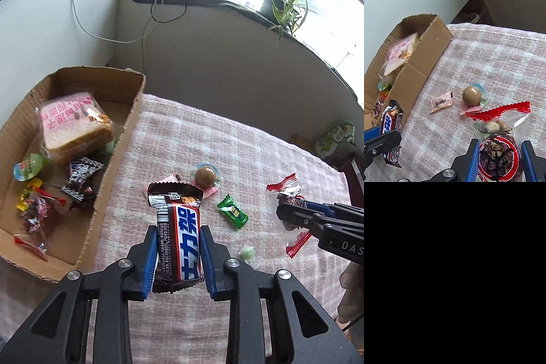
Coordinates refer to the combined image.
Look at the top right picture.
1. I need to know which of the small pink packet located at 441,102 and point 404,19 is farther from the camera.
Point 404,19.
2. Which sits in front relative to the camera, point 451,139 or point 404,145?
Point 451,139.
3. Depth estimate for point 429,146, please.
Roughly 22.9 cm.
4. How far away from the viewer does point 496,143 sit?
Roughly 9.5 cm.
5. Identify whichever of point 505,1 and point 420,122 lies farther from the camera.
Point 505,1.
